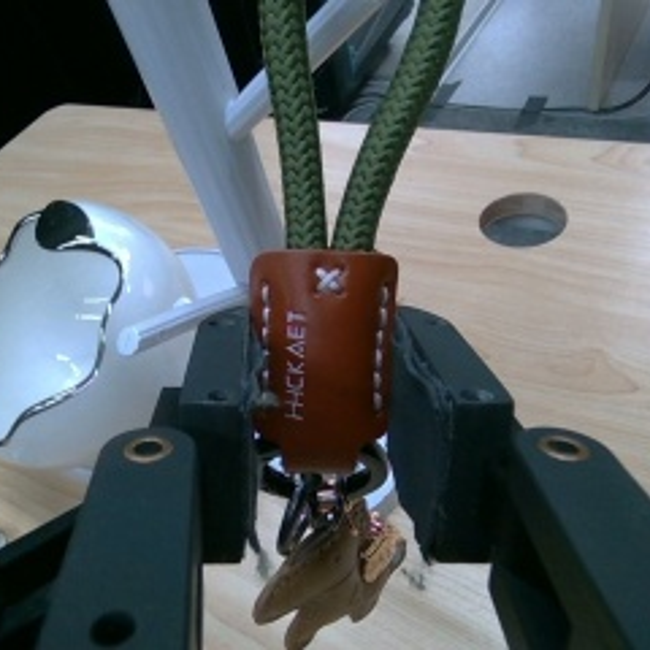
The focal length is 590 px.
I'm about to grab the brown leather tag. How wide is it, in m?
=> Around 0.019 m
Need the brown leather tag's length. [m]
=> Around 0.035 m
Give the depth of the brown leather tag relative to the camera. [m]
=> Around 0.087 m
